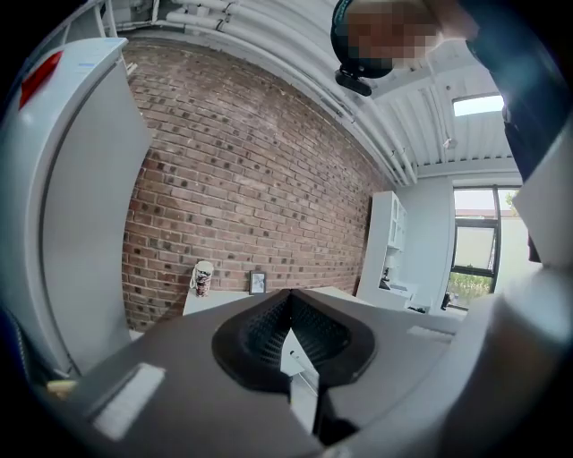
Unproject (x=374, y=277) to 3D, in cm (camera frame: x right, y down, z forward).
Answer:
(97.0, 57.4, 130.9)

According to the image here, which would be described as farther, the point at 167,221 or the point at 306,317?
the point at 167,221

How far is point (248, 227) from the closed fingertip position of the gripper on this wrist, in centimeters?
73.2

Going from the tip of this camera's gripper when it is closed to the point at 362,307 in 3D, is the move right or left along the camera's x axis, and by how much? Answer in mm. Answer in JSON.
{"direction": "right", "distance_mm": 41}

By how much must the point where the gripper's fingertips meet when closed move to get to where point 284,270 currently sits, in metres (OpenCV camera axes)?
(-0.033, 0.265, 0.839)

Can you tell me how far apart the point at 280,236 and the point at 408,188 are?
106.50 inches

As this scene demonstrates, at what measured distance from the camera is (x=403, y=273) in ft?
6.065

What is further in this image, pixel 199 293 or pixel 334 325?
pixel 199 293

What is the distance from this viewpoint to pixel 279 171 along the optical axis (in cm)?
88.6

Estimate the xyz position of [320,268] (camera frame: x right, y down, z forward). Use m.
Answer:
(0.285, 0.373, 1.146)

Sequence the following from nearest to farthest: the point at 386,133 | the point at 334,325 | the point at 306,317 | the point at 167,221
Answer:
the point at 334,325, the point at 306,317, the point at 167,221, the point at 386,133

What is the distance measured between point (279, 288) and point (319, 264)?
1.332 feet

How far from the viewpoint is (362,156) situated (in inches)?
58.06

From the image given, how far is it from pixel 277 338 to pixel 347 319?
0.183 ft

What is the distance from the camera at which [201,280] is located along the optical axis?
1.864 feet

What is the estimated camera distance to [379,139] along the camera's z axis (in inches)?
48.67

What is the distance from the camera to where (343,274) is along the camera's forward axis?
1343 mm

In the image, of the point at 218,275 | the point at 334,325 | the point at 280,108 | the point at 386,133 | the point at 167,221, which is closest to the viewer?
the point at 334,325

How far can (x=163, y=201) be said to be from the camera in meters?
0.542

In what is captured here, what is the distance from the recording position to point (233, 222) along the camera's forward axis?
748 mm

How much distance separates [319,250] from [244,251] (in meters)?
0.623

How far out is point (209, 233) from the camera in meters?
0.683

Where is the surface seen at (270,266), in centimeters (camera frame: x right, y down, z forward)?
(-11.4, 26.8, 89.0)

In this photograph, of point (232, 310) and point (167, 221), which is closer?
point (232, 310)

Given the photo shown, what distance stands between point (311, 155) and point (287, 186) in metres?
0.371

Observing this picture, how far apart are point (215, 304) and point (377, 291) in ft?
5.044

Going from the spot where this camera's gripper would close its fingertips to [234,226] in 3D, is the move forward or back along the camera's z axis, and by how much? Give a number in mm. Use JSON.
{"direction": "forward", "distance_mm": 643}
